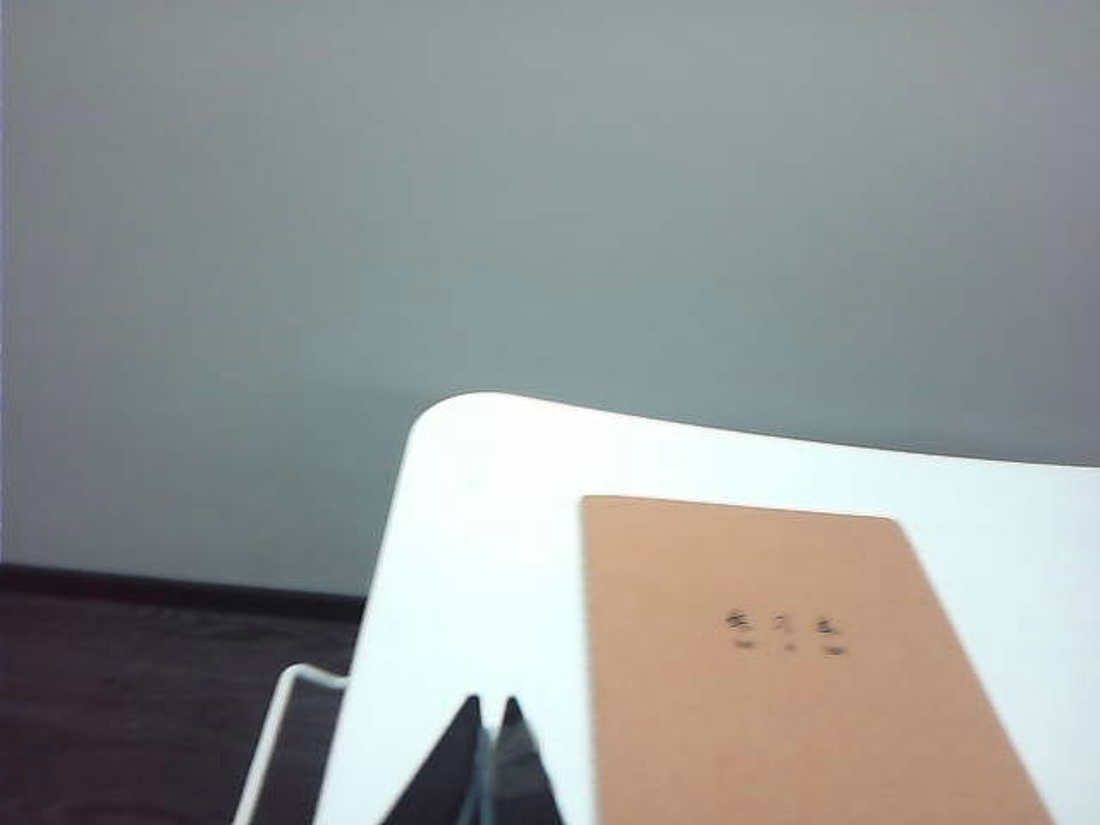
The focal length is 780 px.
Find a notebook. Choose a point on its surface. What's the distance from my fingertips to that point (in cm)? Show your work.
Where the fingertips would meet: pixel (488, 727), depth ≈ 9.5 cm
Notebook: pixel (784, 678), depth ≈ 34.4 cm
Ahead = object depth - fingertip depth = 34.4 - 9.5 = 24.9 cm
Right of the fingertips ≈ 10.6 cm
Down from the fingertips ≈ 7.8 cm
Distance = √(ahead² + right² + down²) = √(24.9² + 10.6² + 7.8²) = 28.2 cm
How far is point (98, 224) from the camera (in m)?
0.79
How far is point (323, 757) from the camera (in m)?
1.01
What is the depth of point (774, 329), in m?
0.85
